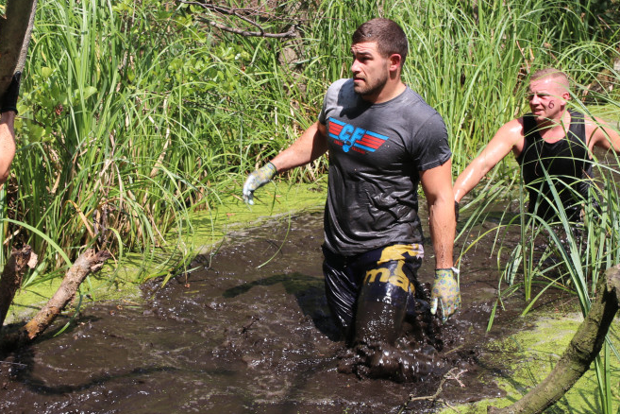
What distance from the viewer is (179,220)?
4.67 m

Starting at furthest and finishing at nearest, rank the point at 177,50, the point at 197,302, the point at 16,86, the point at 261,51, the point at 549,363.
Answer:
the point at 261,51 → the point at 177,50 → the point at 197,302 → the point at 549,363 → the point at 16,86

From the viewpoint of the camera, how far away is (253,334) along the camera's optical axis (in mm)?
4422

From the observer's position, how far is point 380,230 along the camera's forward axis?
13.6ft

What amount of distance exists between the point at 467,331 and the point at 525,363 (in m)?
0.55

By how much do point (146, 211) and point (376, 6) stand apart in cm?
280

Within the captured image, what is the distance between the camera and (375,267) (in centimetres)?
411

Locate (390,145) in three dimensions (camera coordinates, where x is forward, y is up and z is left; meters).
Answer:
(3.99, 0.30, -0.39)

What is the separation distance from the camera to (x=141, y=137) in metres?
5.11

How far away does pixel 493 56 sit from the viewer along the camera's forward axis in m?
6.55

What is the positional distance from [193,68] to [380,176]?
1.84 metres

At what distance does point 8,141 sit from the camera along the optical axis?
10.9ft

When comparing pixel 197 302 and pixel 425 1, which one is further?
pixel 425 1

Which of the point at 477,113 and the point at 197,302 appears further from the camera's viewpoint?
the point at 477,113

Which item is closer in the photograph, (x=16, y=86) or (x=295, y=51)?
(x=16, y=86)

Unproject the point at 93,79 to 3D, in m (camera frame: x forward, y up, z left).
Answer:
(4.82, 0.76, 1.29)

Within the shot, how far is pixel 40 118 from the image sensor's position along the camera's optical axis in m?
4.53

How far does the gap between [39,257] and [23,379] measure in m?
1.17

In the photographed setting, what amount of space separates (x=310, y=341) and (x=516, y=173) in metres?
2.19

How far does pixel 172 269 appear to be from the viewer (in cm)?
512

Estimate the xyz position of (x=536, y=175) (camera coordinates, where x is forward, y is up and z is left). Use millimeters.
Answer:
(5040, 194, -1369)

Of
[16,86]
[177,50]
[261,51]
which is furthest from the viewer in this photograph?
[261,51]

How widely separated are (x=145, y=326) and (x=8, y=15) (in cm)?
217
